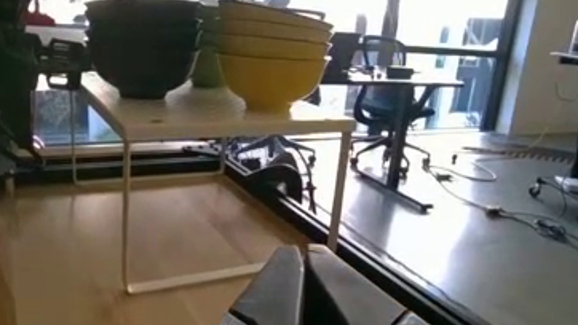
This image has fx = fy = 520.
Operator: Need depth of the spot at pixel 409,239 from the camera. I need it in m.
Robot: approximately 2.827 metres
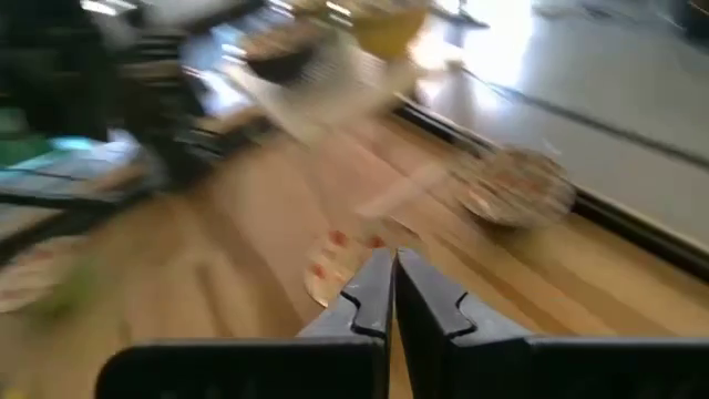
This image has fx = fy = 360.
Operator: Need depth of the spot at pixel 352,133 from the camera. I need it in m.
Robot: approximately 0.640 metres
